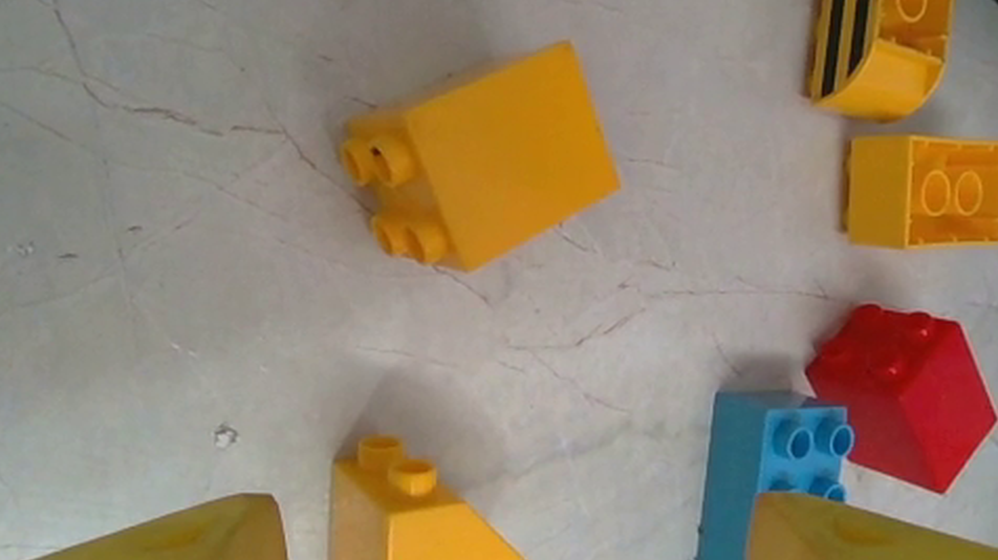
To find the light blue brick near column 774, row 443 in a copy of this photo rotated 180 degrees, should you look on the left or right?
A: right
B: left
B
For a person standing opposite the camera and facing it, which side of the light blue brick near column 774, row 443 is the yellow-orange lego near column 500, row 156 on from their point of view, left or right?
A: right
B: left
A
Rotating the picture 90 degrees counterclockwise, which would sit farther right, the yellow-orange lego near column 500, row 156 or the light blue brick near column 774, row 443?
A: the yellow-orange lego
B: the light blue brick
B
